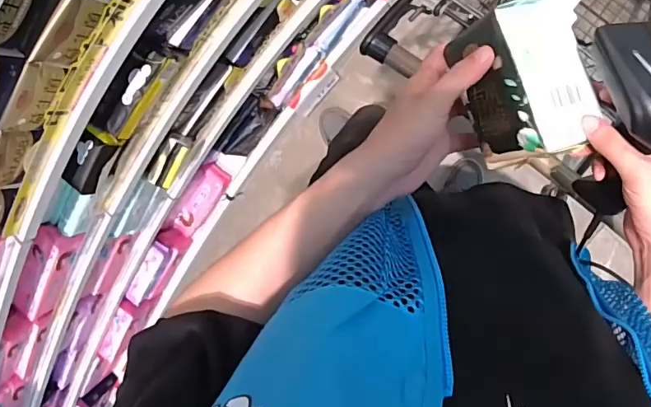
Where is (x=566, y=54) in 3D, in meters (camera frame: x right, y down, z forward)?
(0.174, -0.120, 0.346)

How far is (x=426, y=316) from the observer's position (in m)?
0.277

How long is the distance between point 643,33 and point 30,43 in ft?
1.878

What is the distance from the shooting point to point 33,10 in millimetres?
455

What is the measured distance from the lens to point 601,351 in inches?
10.35

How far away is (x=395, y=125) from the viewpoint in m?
0.376

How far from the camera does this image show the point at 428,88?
37.7cm

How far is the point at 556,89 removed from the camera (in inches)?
13.37

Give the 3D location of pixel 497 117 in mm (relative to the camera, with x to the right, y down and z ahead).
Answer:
(125, -67, 364)

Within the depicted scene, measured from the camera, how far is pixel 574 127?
343mm

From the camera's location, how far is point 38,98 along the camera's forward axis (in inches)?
20.78

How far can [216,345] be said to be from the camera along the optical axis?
30.1cm

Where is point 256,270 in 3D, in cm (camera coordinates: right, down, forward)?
(-5.1, 4.8, 37.5)
